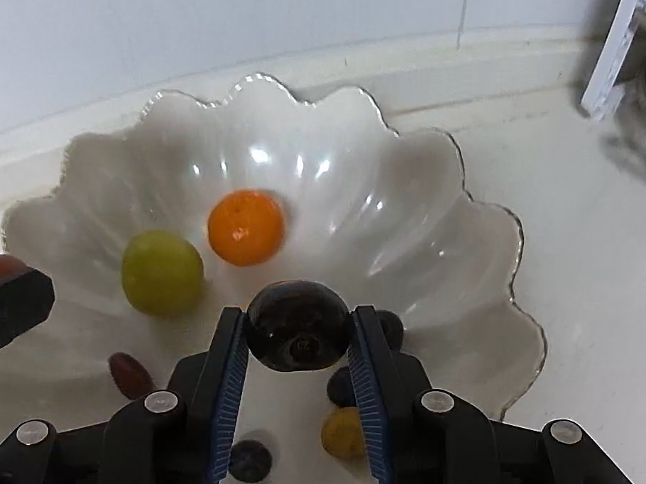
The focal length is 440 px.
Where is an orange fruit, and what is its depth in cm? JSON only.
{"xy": [245, 223], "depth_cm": 24.3}
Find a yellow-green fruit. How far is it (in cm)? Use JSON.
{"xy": [162, 269], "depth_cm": 21.9}
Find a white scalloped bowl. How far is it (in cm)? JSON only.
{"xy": [383, 223], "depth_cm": 25.3}
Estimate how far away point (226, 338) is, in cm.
10.5
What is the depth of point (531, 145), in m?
0.318
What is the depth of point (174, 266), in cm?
22.1
